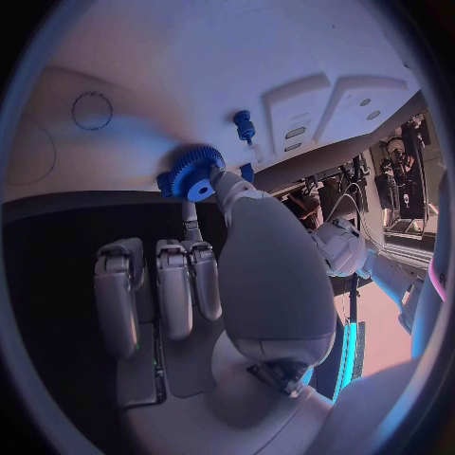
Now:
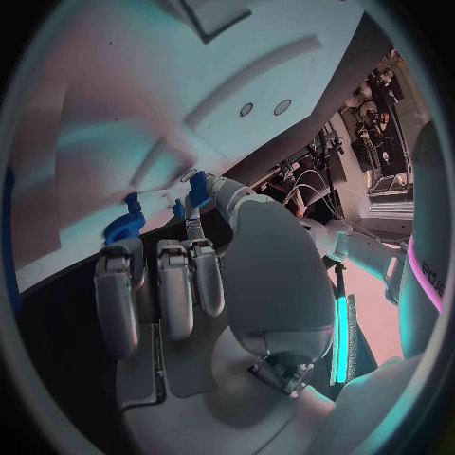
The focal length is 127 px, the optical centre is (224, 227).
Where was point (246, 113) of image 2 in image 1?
[361, 105]
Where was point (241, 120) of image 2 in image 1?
[355, 109]
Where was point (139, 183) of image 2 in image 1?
[278, 100]
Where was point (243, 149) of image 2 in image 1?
[328, 137]
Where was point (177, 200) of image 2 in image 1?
[250, 164]
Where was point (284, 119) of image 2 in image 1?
[363, 127]
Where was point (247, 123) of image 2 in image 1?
[353, 114]
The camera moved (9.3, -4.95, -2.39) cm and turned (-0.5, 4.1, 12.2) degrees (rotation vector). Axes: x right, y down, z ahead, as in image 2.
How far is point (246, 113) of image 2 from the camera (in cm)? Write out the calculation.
Same point in image 1: (361, 105)
Lens distortion: too large to triangulate
Depth by eye: about 9.2 cm
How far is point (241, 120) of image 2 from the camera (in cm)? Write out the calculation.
Same point in image 1: (355, 109)
Lens distortion: too large to triangulate
Depth by eye: about 9.9 cm
